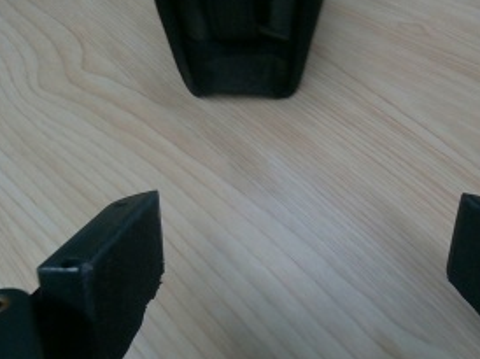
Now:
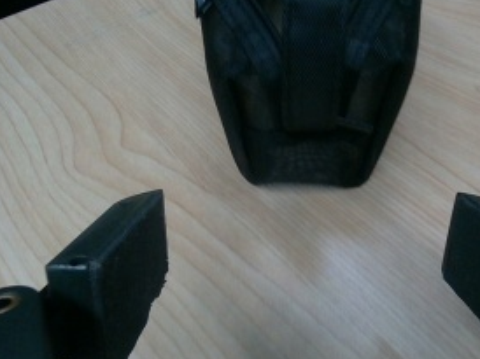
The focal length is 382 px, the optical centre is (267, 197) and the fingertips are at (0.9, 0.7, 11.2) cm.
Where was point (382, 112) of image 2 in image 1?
[299, 23]
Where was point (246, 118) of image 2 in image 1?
[184, 28]
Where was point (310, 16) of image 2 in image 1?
out of view
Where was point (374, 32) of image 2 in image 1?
out of view
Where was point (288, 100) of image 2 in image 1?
[215, 7]
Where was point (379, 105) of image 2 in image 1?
[294, 14]
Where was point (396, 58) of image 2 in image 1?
out of view
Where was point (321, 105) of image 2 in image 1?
[244, 12]
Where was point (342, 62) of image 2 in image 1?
out of view
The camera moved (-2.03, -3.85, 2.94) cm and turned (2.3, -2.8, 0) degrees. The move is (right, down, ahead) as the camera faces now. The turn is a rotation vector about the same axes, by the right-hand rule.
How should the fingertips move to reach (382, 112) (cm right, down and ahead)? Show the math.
Match in image 1: (299, 23)
Lens distortion: small
Without the rotation = (299, 23) rotated by (-2.3, 2.8, 0) degrees = (317, 40)
Shift in y = 40 − 112 = -72 px
Pixels from centre = 40 − 197 = -157 px
Depth = (focal length × move down − pixels from centre × move ahead) ÷ shift = (382 × (-3.85) − (-157) × 2.94) ÷ (-72) = (-1470.7 − (-461.58)) ÷ (-72) = -1009.12 ÷ (-72) = 14.0 cm
Right of the camera = (x − centre x) × depth ÷ focal length = (382 − 267) × 14.0 ÷ 382 = 4.2 cm
Down from the camera = (y − centre y) × depth ÷ focal length = (112 − 197) × 14.0 ÷ 382 = -3.1 cm
Offset = (right, down, depth) − fingertips = (4.2, -3.1, 14.0) − (0.9, 0.7, 11.2) = (3.3, -3.8, 2.8) cm
Between the fingers? no
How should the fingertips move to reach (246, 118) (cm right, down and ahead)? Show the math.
Match in image 1: (184, 28)
Lens distortion: small
Without the rotation = (184, 28) rotated by (-2.3, 2.8, 0) degrees = (205, 47)
Shift in y = 47 − 118 = -71 px
Pixels from centre = 47 − 197 = -150 px
Depth = (focal length × move down − pixels from centre × move ahead) ÷ shift = (382 × (-3.85) − (-150) × 2.94) ÷ (-71) = (-1470.7 − (-441)) ÷ (-71) = -1029.7 ÷ (-71) = 14.5 cm
Right of the camera = (x − centre x) × depth ÷ focal length = (246 − 267) × 14.5 ÷ 382 = -0.8 cm
Down from the camera = (y − centre y) × depth ÷ focal length = (118 − 197) × 14.5 ÷ 382 = -3.0 cm
Offset = (right, down, depth) − fingertips = (-0.8, -3.0, 14.5) − (0.9, 0.7, 11.2) = (-1.7, -3.7, 3.3) cm
Between the fingers? no
